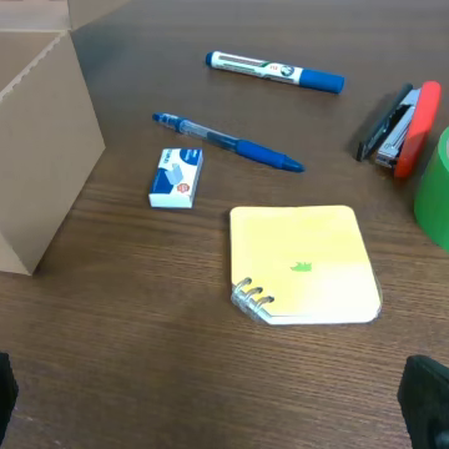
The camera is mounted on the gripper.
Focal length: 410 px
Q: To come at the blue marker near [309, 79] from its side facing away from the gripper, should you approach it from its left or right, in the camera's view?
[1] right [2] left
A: [1]
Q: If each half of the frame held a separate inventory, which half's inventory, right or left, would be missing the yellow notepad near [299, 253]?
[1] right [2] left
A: [2]
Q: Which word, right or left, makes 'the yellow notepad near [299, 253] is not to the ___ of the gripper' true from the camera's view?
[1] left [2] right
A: [1]
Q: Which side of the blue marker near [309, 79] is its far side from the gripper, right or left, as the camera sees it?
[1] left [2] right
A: [2]
